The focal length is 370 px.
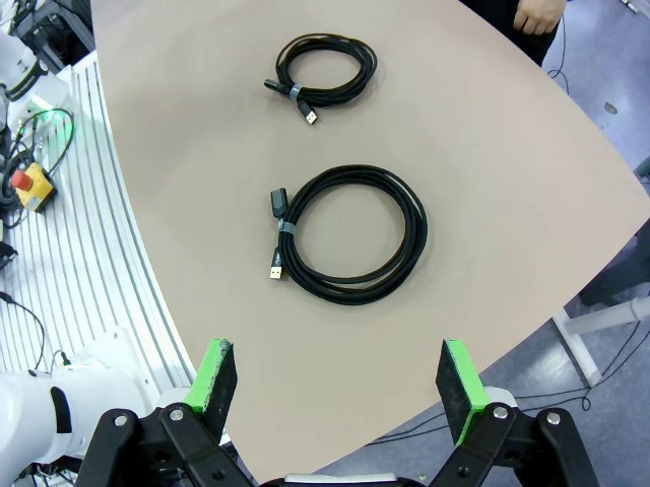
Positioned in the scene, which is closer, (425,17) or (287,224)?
(287,224)

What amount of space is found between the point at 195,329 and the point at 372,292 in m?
0.193

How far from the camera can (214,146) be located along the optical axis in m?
0.443

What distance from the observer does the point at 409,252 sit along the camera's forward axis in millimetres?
362

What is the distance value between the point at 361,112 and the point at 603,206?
33.2 cm

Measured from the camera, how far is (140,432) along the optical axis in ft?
0.301

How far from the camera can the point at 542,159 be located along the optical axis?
0.388 m

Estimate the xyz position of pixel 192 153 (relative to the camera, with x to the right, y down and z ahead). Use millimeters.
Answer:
(-173, -129, 445)

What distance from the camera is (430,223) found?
0.382 m

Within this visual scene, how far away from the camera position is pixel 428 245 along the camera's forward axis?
0.375 meters

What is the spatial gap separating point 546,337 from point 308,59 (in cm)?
118.8

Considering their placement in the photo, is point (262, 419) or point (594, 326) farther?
point (594, 326)

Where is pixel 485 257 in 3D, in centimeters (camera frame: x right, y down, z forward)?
(17.0, 0.5, 36.4)

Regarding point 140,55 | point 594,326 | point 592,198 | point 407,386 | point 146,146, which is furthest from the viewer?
point 594,326

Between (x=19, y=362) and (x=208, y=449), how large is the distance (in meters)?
0.780

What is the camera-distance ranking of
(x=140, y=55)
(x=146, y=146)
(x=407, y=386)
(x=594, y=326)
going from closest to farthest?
(x=407, y=386) → (x=146, y=146) → (x=140, y=55) → (x=594, y=326)

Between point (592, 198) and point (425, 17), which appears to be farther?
point (425, 17)

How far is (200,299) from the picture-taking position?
385 mm

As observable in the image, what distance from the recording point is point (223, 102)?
0.464 metres

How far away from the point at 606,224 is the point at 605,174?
0.074 meters

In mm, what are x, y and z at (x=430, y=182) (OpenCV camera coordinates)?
(117, -79, 395)

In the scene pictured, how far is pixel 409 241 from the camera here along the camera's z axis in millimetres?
364

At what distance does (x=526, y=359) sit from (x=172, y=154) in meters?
1.228
